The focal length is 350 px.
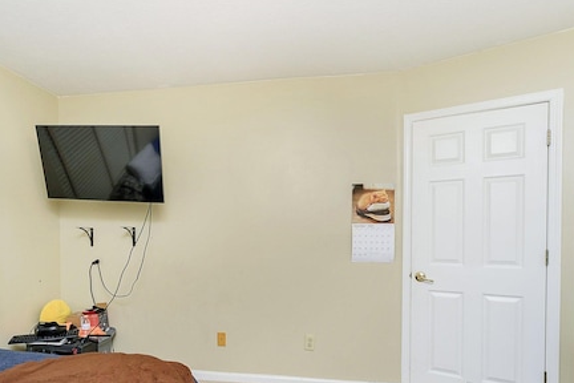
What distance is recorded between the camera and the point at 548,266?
2.33 metres

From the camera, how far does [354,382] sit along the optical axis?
2.69 meters

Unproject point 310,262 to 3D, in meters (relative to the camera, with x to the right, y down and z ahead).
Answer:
(0.17, 0.59, 2.81)

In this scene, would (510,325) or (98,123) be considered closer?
(510,325)

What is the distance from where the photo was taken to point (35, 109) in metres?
2.75

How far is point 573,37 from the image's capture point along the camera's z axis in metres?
2.39

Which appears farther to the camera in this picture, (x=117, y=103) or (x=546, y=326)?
(x=117, y=103)

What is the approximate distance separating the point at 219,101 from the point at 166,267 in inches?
58.4

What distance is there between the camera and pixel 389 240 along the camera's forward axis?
2757 mm

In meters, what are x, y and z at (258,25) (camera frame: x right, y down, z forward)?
(-0.18, -0.95, 2.12)

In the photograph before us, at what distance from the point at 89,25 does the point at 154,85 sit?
907 millimetres

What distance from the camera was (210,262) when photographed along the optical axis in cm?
286

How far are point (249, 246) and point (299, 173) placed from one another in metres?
0.73

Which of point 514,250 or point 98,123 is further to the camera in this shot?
point 98,123

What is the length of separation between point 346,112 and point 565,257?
171 cm

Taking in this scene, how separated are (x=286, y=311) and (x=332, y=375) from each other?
617 millimetres

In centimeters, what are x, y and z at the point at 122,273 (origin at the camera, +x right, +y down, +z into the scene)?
(-145, 72, 288)

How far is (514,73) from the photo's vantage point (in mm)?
2502

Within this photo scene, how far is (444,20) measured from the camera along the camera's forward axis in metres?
2.20

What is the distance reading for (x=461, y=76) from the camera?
8.70 ft

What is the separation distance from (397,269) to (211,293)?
1.50m
